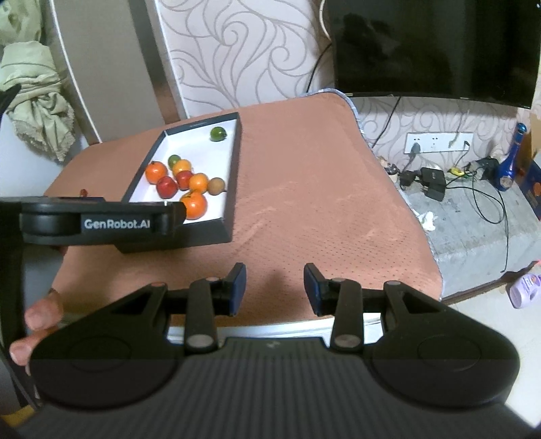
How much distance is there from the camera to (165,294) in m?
0.081

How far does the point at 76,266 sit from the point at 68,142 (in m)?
0.586

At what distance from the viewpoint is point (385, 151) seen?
83.9cm

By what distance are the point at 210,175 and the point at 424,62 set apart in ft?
2.145

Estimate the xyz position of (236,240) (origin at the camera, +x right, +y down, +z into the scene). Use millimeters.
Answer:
(-44, 39, 294)

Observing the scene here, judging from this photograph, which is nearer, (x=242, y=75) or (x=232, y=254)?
(x=232, y=254)

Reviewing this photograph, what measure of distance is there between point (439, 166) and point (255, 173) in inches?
34.44

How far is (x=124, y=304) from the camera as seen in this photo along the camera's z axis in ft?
0.223

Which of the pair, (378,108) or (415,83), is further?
(378,108)

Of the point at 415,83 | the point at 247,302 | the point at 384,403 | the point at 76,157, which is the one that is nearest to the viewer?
the point at 384,403

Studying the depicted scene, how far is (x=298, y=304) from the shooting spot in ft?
0.735

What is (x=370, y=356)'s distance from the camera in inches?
1.92

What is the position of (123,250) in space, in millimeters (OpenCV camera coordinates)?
(-209, 58, 298)

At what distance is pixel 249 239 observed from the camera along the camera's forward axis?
29.3 cm

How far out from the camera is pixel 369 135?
79.6cm

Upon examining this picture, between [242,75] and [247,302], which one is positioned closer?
[247,302]

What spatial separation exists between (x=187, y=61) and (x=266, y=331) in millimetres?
711

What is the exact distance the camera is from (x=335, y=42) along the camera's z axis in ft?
1.688

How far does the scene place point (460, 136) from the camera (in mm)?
770

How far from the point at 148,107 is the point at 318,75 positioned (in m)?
0.511

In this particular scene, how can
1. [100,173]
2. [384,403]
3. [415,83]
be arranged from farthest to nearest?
[415,83]
[100,173]
[384,403]

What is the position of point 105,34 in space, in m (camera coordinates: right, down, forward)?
(-0.481, -0.494, 0.458)
